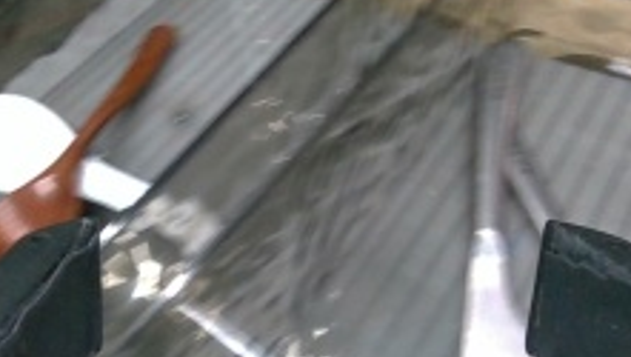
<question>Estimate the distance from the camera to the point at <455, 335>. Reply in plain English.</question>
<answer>Seen from the camera, the point at <455, 335> lies at a depth of 0.210 m.</answer>
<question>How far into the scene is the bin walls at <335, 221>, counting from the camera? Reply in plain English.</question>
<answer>The bin walls at <335, 221> appear at a camera distance of 0.208 m.</answer>
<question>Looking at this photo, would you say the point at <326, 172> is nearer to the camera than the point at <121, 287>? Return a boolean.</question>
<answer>false</answer>
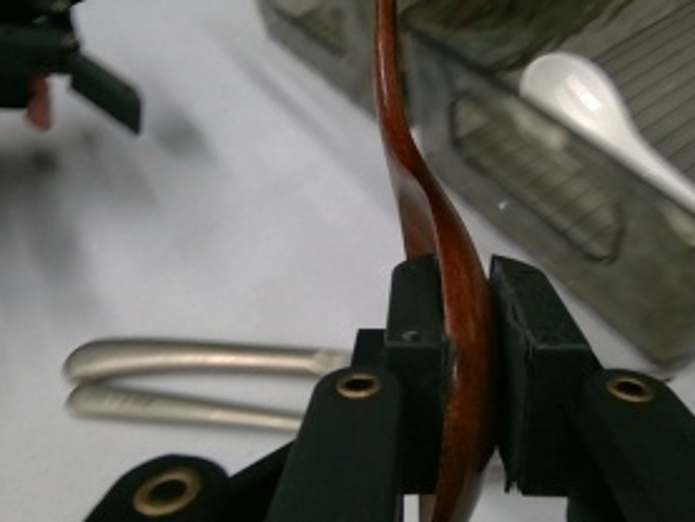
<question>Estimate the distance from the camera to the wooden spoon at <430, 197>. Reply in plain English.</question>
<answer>Seen from the camera, the wooden spoon at <430, 197> lies at a depth of 0.104 m.</answer>
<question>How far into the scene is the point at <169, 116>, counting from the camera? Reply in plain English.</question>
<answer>The point at <169, 116> appears at a camera distance of 0.338 m.</answer>
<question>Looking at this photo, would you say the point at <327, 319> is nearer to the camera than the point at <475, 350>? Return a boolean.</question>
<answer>false</answer>
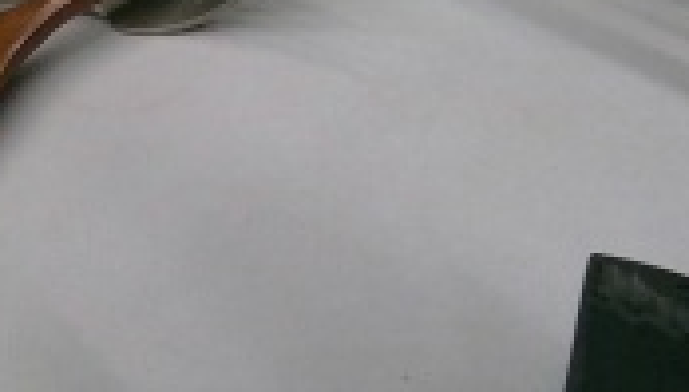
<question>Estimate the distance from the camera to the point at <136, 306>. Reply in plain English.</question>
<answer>Seen from the camera, the point at <136, 306> lies at a depth of 0.144 m.</answer>
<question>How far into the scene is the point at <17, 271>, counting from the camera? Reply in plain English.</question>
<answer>The point at <17, 271> appears at a camera distance of 0.147 m.</answer>
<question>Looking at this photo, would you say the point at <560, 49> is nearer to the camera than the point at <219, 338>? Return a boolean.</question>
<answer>false</answer>
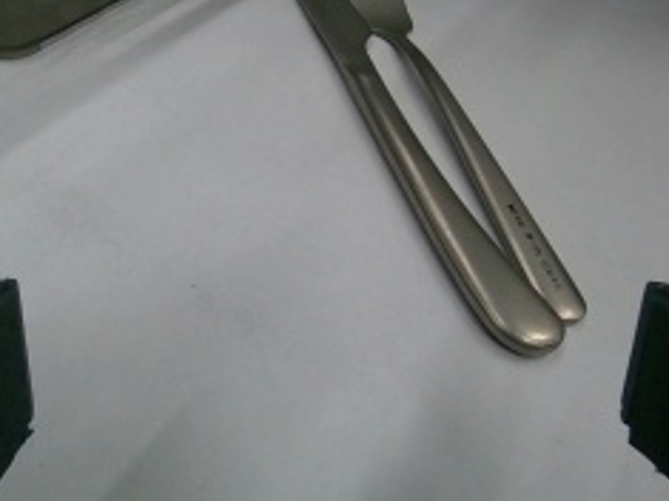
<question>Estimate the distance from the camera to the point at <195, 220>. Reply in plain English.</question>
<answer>Seen from the camera, the point at <195, 220> lies at a depth of 0.162 m.</answer>
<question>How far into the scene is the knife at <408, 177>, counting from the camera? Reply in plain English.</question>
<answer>The knife at <408, 177> appears at a camera distance of 0.182 m.</answer>
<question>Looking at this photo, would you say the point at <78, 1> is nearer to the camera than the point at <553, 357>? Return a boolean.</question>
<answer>false</answer>
